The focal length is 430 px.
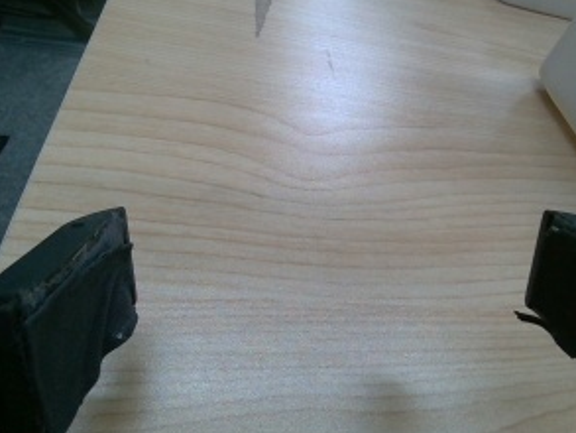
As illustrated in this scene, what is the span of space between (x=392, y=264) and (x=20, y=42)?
1440 mm

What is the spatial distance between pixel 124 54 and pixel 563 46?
0.659 ft

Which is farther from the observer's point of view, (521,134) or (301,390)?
(521,134)

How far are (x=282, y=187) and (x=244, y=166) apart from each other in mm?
15

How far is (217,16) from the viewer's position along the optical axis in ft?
0.661

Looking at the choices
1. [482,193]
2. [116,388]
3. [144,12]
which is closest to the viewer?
[116,388]

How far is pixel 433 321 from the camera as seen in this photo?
124 mm

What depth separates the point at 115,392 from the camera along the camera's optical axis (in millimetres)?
96

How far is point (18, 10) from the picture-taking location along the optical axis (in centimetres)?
125.2

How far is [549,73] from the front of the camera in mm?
212

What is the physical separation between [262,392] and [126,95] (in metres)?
0.115

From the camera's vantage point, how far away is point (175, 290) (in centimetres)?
11.4

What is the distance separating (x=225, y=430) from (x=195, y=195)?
0.225ft

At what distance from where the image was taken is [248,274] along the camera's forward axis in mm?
121

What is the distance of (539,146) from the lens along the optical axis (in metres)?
0.192

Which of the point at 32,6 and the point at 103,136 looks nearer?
the point at 103,136

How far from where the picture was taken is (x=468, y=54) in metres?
0.234

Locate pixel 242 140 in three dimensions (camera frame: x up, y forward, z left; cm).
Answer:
(2.7, 15.4, 1.6)

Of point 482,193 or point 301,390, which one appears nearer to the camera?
point 301,390

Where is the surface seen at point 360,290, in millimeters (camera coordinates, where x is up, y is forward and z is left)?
(-22, 126, -21)

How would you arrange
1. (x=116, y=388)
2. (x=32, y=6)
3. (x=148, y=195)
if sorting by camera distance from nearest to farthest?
1. (x=116, y=388)
2. (x=148, y=195)
3. (x=32, y=6)

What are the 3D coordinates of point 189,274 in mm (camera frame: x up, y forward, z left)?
(-16, 117, 27)

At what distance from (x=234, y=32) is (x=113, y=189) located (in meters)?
0.106
